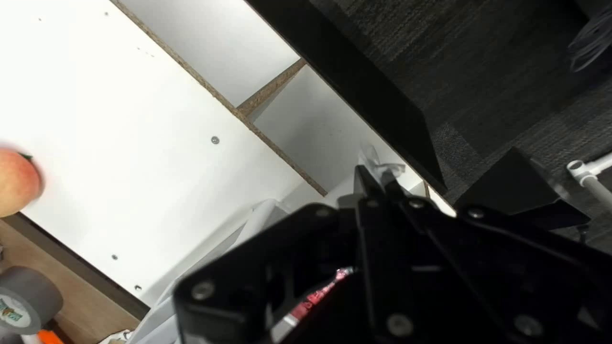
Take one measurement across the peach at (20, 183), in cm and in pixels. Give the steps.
True size ≈ 5.9 cm
Edge pixels: (20, 154), (20, 209)
Size in the image = 209 - 154 = 55 px
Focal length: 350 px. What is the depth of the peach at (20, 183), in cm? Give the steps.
Distance = focal length · true size / size in the image = 350 · 5.9 / 55 = 37.5 cm
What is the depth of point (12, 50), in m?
0.32
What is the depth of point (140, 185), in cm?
36.8
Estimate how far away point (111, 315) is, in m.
0.62
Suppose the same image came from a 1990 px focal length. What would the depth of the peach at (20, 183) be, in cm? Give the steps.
Distance = focal length · true size / size in the image = 1990 · 5.9 / 55 = 213.5 cm
